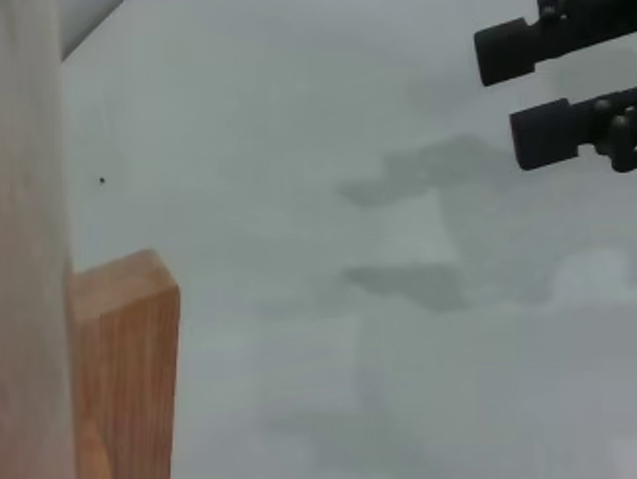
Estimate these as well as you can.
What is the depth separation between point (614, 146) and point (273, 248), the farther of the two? ~13.8 centimeters
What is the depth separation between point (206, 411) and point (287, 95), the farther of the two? ~11.6 centimeters
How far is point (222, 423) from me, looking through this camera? ~42.2 centimeters
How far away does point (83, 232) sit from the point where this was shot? ~47.5 centimeters
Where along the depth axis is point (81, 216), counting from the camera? ~48.1 centimeters
